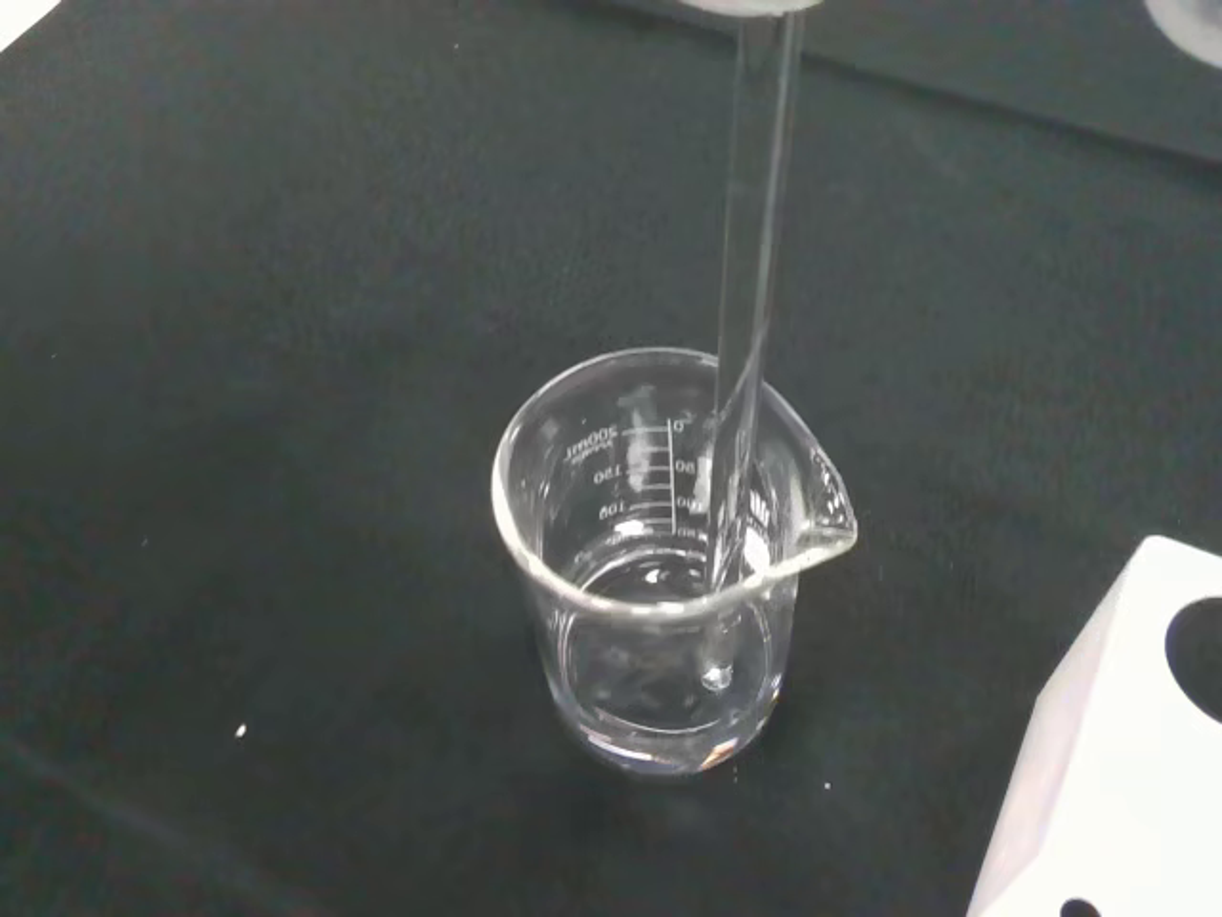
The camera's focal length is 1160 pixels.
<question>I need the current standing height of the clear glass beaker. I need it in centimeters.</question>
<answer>9.6</answer>
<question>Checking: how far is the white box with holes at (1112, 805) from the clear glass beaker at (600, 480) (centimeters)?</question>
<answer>13.4</answer>
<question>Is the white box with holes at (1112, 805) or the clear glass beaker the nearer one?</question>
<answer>white box with holes</answer>
